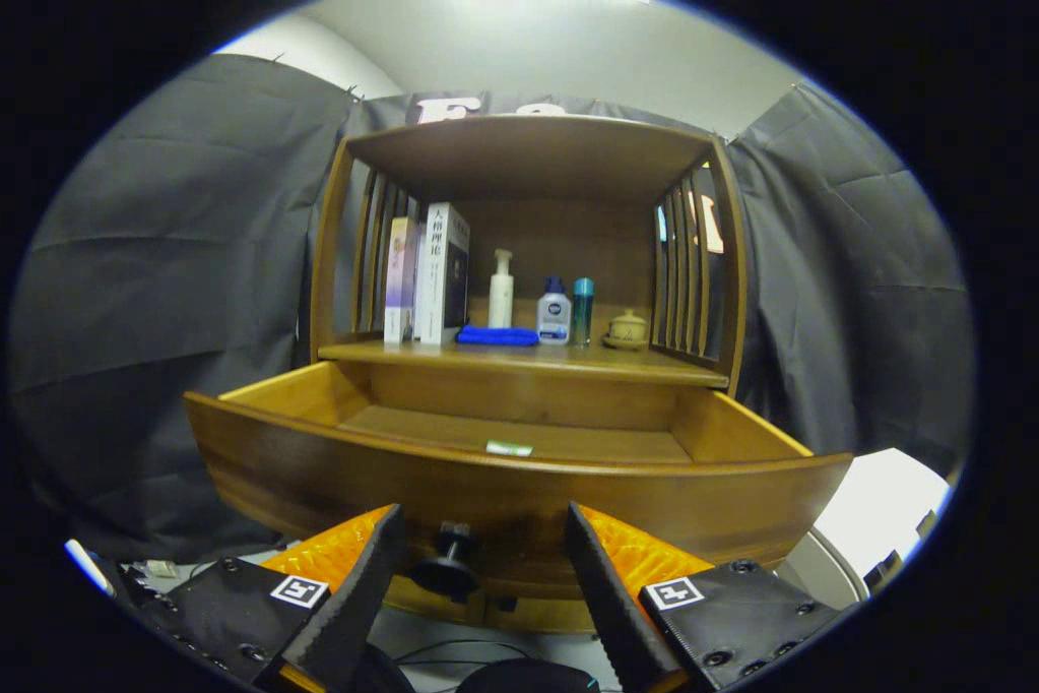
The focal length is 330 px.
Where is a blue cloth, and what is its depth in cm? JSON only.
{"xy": [496, 334], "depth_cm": 53.0}
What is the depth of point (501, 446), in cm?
39.0
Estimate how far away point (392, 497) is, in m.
0.156
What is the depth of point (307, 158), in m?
0.735
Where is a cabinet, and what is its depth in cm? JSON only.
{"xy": [526, 304], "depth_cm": 66.3}
